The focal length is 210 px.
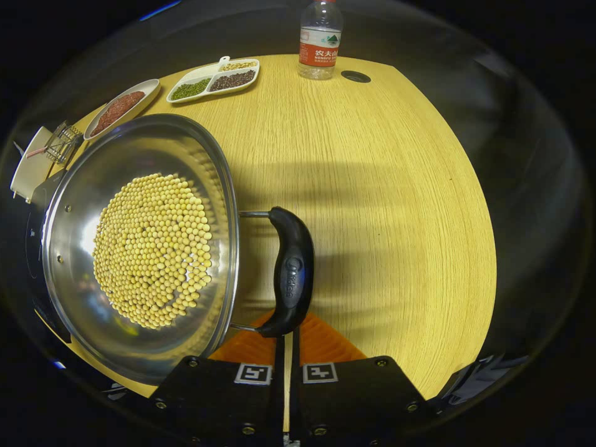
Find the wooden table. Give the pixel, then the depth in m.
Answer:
(386, 204), 0.177 m

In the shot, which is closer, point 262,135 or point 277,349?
point 277,349

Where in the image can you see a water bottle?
(318, 39)

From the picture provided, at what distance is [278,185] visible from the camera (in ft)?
0.592

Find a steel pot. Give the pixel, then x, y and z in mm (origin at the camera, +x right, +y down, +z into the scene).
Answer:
(155,248), at (-138, 27, 157)

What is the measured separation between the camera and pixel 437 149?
0.679 feet

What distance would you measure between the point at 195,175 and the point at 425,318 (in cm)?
27.1

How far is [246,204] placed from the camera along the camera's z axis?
175 millimetres

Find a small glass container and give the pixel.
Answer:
[62, 139]

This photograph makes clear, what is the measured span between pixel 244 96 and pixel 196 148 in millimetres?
166

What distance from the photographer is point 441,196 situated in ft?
0.603

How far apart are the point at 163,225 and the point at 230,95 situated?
0.235 metres

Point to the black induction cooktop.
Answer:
[35, 248]

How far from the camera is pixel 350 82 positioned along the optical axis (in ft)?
0.815

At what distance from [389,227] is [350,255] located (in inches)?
1.91

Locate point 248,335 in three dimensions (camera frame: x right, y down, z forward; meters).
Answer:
(-0.028, 0.074, 0.097)

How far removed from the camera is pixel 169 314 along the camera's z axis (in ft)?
0.458

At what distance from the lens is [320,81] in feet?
0.801

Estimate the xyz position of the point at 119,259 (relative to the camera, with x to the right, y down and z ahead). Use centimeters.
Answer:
(-19.6, 4.4, 15.1)

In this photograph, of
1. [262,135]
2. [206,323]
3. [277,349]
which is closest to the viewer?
[277,349]

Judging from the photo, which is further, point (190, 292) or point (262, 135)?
point (262, 135)

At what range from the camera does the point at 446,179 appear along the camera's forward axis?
191 mm
